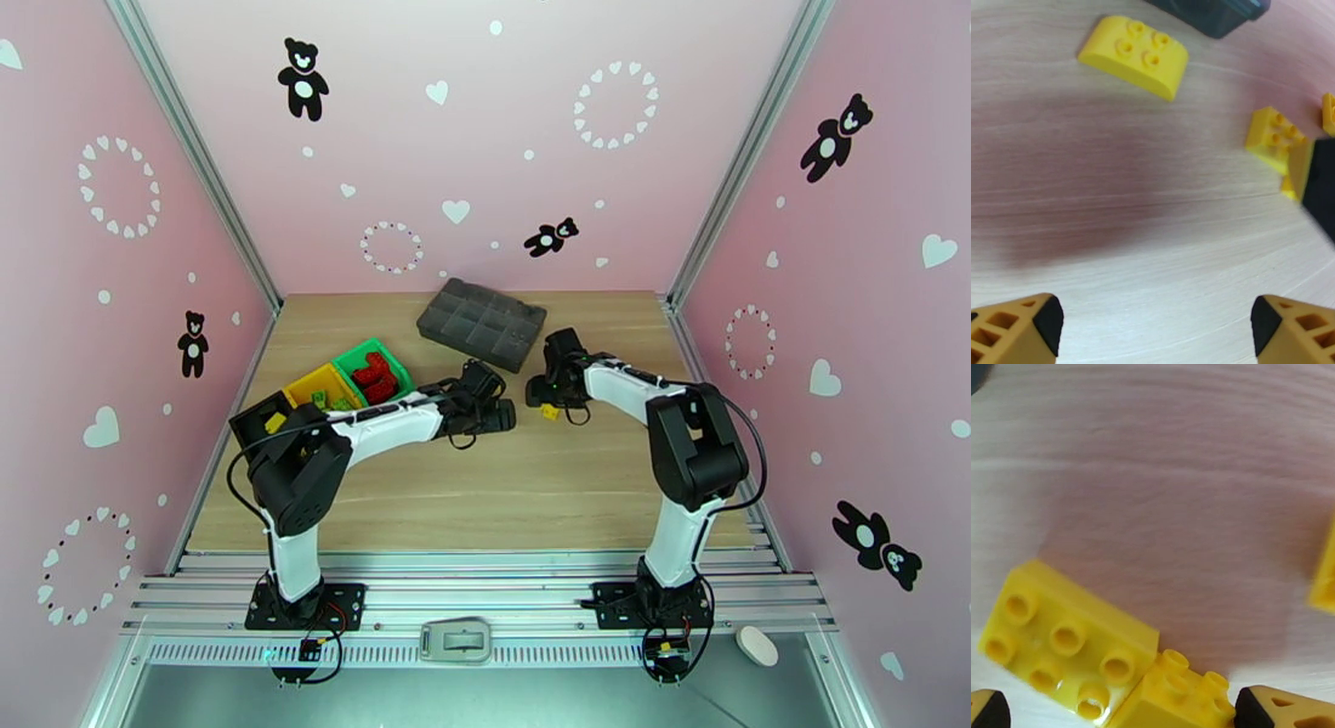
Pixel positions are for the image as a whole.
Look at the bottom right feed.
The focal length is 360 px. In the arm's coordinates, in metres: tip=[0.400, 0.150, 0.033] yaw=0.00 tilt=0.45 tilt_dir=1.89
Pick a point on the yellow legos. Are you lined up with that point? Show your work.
Yellow legos: at (1067, 646)
Going straight down, the gripper lands at: (1124, 710)
Error right in the picture ≈ -0.017 m
Error up in the picture ≈ 0.017 m
Picture right, in the arm's axes = (cos(yaw), sin(yaw)) = (cos(0.00), sin(0.00)) = (1.000, 0.000)
Picture up, in the arm's axes = (-sin(yaw), cos(yaw)) = (0.000, 1.000)
Move = error right * picture right + error up * picture up = -0.017 * (1.000, 0.000) + 0.017 * (0.000, 1.000) = (-0.017, 0.017) m
Target = tip + move = (0.400, 0.150) + (-0.017, 0.017) = (0.383, 0.167) m
Distance to move = sqrt((-0.017)^2 + 0.017^2) = 0.024 m
Lined up (within 0.02 m)? 0.024 >= 0.02, so no
